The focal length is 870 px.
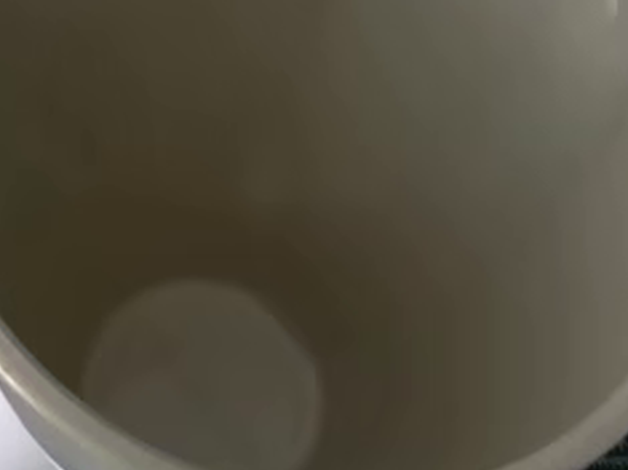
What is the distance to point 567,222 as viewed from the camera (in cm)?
10.5

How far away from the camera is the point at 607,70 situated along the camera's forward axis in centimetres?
9.8

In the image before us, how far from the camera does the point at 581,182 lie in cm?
10.4

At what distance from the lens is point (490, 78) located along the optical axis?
0.11 metres

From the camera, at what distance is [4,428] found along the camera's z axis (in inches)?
19.63

